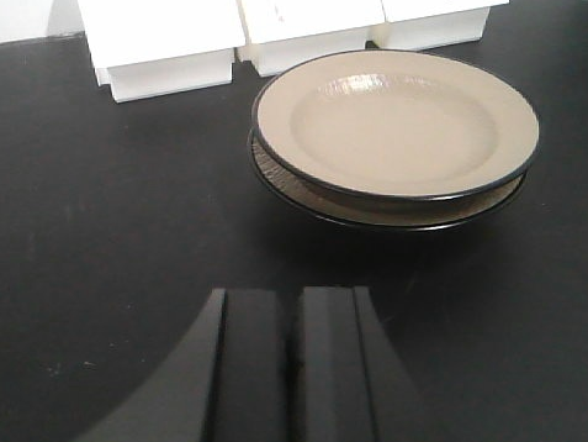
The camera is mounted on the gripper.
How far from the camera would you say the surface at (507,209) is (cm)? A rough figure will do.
approximately 51 centimetres
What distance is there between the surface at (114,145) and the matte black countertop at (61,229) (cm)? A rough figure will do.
approximately 12 centimetres
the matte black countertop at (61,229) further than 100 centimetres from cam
no
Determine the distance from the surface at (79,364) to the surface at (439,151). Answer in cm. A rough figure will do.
approximately 31 centimetres
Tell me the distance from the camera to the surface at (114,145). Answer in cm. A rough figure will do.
approximately 59 centimetres
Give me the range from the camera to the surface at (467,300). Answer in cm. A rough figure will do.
approximately 44 centimetres
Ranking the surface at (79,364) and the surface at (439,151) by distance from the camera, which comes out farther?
the surface at (439,151)
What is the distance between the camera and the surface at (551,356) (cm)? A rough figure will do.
approximately 40 centimetres
